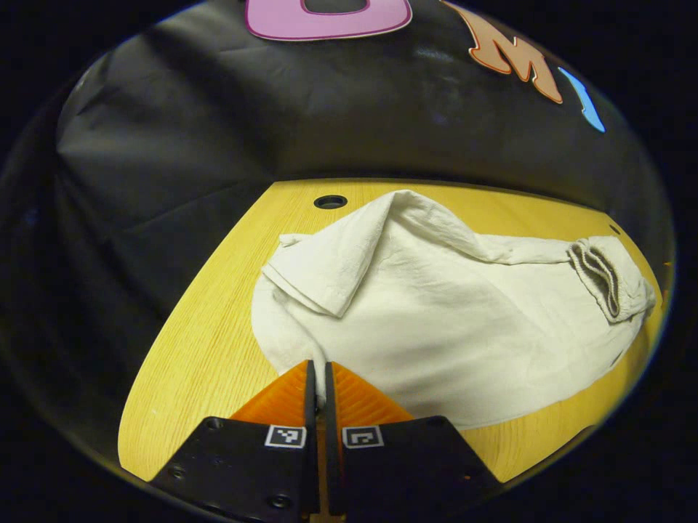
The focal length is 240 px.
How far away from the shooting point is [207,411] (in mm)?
103

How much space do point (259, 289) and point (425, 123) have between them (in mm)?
419

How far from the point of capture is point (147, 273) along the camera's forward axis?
45.3cm

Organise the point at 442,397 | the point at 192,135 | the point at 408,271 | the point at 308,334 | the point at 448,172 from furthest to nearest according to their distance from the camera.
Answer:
the point at 448,172, the point at 192,135, the point at 408,271, the point at 308,334, the point at 442,397

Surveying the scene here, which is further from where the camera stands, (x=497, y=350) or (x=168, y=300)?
(x=168, y=300)

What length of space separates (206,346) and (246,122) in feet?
1.383

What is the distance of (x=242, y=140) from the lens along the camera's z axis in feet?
1.184

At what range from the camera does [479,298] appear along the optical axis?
169mm

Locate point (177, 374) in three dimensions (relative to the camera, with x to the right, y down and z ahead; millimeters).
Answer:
(-129, 100, 123)

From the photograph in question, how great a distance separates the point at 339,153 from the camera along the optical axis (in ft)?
1.349

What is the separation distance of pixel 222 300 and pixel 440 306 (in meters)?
0.196

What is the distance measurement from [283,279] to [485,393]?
0.605ft

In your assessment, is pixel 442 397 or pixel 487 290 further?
pixel 487 290

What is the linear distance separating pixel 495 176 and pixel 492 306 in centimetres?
42.5

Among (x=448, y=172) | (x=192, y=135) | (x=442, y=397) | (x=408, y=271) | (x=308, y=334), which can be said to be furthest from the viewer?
(x=448, y=172)

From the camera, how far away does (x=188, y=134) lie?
304 mm

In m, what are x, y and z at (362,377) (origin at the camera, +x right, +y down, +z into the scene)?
(0.010, 0.082, 0.129)

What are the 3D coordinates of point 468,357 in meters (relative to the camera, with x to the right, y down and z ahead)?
(0.085, 0.074, 0.133)

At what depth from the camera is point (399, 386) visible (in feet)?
0.397

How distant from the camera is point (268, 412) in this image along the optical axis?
0.073m

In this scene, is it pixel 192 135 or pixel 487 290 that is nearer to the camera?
pixel 487 290

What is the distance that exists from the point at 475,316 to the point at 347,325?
10.1cm

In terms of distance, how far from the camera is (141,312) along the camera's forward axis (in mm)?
438
